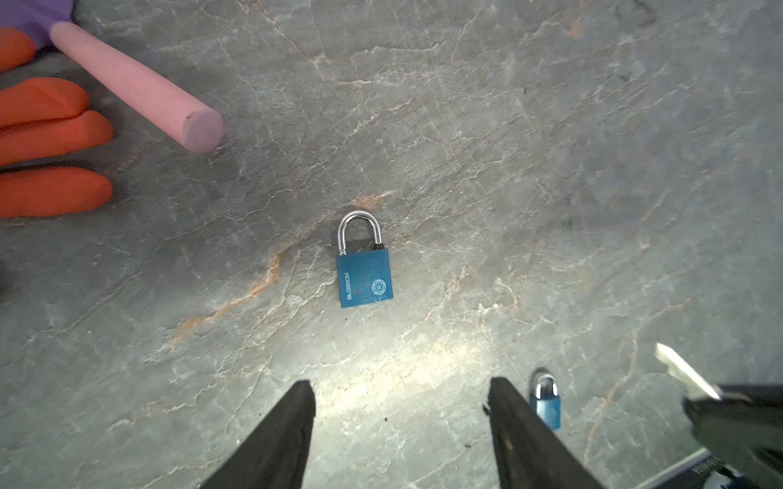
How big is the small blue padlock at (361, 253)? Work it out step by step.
Actual size ≈ 6.2 cm
Edges: (356, 210), (367, 303)
Apparent size = √((367 − 356)² + (303 − 210)²) = 94 px
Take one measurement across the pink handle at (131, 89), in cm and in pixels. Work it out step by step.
Actual size ≈ 2.2 cm
Edges: (124, 101), (146, 67)
Apparent size = √((146 − 124)² + (101 − 67)²) = 40 px
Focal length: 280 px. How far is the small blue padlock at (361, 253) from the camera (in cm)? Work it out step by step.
Depth = focal length × actual size ÷ apparent size = 280 × 6.2 ÷ 94 = 18.5 cm
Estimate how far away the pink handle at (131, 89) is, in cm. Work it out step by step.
Depth = focal length × actual size ÷ apparent size = 280 × 2.2 ÷ 40 = 15.4 cm
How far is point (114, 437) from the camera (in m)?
0.172
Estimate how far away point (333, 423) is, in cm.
20.0
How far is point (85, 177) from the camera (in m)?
0.158
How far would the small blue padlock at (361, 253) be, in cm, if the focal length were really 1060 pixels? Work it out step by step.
Depth = focal length × actual size ÷ apparent size = 1060 × 6.2 ÷ 94 = 69.9 cm
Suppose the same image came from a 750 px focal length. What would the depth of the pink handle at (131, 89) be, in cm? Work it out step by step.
Depth = focal length × actual size ÷ apparent size = 750 × 2.2 ÷ 40 = 41.3 cm
